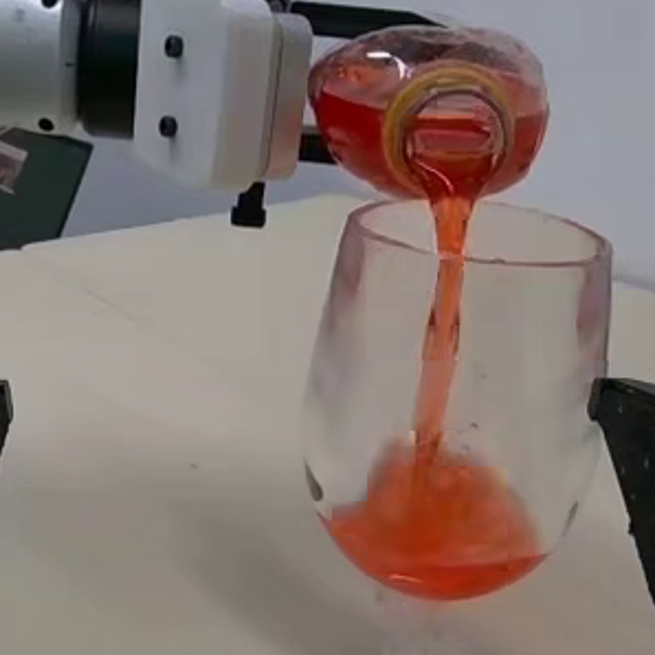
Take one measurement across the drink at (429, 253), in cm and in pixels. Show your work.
True size ~ 13.5 cm
Endpoints: (429, 31), (429, 598)
Size in the image = 598 - 31 = 567 px
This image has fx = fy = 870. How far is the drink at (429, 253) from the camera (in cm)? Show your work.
Distance from the camera = focal length * true size / size in the image = 870 * 13.5 / 567 = 20.7 cm
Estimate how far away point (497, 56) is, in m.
0.206
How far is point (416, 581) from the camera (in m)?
0.200
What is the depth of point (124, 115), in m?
0.267
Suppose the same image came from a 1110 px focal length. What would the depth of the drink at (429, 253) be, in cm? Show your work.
Distance from the camera = focal length * true size / size in the image = 1110 * 13.5 / 567 = 26.4 cm
